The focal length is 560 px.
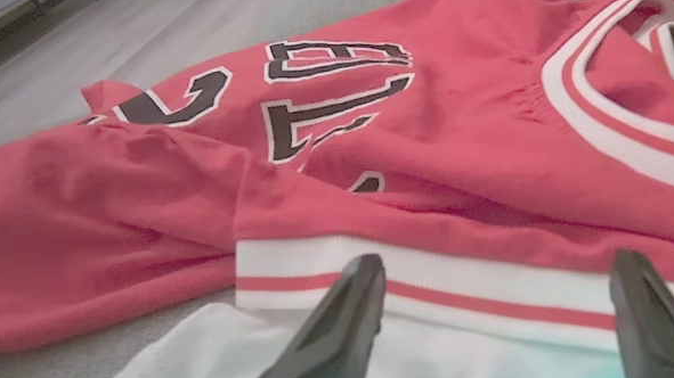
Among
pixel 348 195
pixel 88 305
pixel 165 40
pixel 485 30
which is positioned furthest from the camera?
pixel 165 40

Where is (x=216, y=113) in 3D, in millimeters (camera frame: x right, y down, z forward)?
(-44, -28, 235)

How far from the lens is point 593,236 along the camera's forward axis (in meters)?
0.12

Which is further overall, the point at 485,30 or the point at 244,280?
the point at 485,30

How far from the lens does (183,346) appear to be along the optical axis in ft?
0.47

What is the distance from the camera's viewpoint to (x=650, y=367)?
0.07 metres

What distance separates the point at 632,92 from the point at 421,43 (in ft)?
0.41

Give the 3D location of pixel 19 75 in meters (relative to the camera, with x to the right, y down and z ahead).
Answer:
(-1.061, -0.384, 2.287)

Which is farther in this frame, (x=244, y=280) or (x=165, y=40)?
(x=165, y=40)

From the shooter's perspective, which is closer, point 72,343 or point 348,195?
point 348,195

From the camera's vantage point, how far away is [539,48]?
0.711 feet

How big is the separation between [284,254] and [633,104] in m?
0.11

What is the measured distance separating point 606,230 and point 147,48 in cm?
207.6

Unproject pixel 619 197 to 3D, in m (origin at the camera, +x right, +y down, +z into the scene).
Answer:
(0.061, 0.001, 0.113)

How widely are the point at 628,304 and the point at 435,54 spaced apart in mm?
184

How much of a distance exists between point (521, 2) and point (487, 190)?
13.7cm

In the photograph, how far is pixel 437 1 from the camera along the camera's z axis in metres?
0.28

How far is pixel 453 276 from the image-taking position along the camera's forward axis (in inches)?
5.13

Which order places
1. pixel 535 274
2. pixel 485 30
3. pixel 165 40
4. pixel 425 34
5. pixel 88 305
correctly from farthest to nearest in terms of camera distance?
pixel 165 40 > pixel 425 34 > pixel 485 30 > pixel 88 305 > pixel 535 274

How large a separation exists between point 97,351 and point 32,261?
0.04m

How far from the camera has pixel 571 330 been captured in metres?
0.11

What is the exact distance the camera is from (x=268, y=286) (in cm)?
15.0

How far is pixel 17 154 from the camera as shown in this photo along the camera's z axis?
0.20 m
